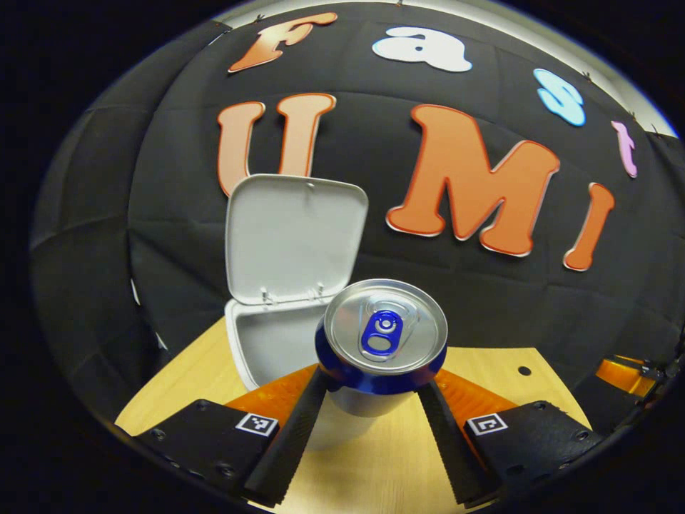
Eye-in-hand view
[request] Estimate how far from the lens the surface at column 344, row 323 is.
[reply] 9.5 cm
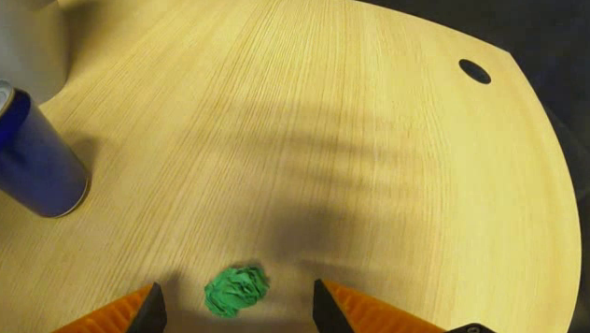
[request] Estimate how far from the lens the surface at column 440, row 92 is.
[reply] 29.9 cm
